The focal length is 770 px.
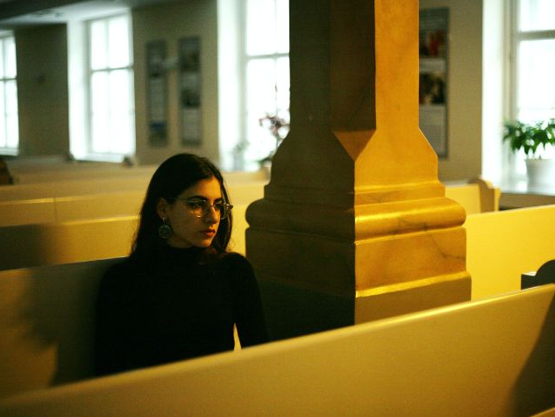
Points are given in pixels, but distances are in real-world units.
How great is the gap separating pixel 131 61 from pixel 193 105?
6.44ft

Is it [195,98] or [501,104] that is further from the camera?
[195,98]

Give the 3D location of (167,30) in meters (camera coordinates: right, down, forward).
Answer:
(-1.37, -2.22, 9.61)

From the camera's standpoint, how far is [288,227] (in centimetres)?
214

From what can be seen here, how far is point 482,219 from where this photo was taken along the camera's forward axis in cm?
283

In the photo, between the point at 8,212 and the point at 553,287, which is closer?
the point at 553,287

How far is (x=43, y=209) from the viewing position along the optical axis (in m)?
3.48

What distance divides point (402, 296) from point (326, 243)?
25 cm

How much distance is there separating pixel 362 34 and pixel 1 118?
1340 cm

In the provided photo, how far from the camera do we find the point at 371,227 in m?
1.97

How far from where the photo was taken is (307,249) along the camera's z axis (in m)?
2.07

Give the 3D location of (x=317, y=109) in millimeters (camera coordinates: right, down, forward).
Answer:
(108, -265, 2063)

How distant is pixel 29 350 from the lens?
1718 mm

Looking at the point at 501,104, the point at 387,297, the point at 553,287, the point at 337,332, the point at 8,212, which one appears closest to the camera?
the point at 337,332

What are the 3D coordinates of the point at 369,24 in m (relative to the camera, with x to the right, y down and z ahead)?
(0.24, -0.49, 2.04)

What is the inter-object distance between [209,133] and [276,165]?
700cm

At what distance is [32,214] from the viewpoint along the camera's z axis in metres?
3.40

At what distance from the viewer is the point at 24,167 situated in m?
6.61

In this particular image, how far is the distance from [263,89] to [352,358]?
7853 millimetres

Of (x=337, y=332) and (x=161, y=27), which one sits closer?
(x=337, y=332)

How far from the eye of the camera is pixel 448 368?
144 centimetres

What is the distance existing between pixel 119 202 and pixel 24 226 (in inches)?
47.9

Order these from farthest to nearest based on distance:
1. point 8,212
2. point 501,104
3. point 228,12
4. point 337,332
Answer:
point 228,12
point 501,104
point 8,212
point 337,332
